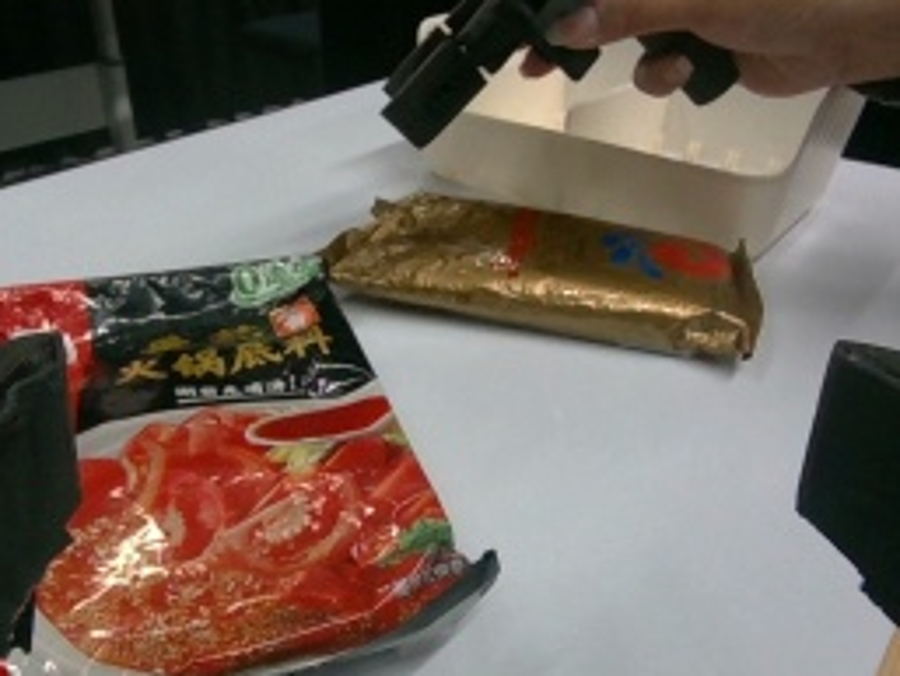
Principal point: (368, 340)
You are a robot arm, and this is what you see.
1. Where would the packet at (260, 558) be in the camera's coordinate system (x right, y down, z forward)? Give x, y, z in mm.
(-27, 54, 190)
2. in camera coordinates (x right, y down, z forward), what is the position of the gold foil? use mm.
(72, -32, 337)
